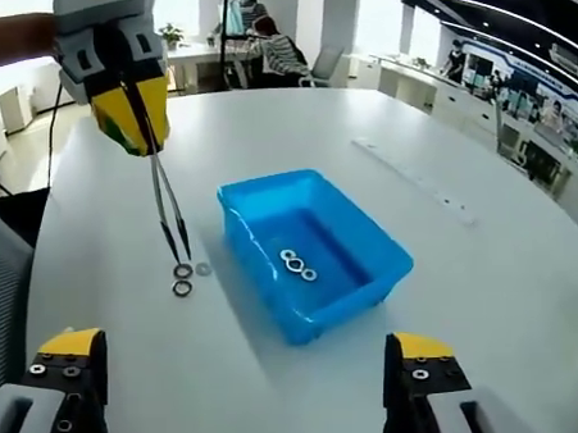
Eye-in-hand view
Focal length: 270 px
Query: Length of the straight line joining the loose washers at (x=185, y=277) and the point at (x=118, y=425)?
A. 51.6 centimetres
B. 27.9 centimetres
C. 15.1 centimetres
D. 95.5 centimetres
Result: C
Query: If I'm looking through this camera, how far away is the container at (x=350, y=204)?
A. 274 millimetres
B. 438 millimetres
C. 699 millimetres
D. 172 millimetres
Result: A
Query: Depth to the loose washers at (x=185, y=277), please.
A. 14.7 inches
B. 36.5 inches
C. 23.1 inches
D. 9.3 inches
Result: D
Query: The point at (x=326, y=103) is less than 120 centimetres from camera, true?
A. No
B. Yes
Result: B
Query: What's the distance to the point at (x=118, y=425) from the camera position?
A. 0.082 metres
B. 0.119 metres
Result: B
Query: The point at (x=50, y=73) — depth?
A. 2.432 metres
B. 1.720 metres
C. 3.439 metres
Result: A
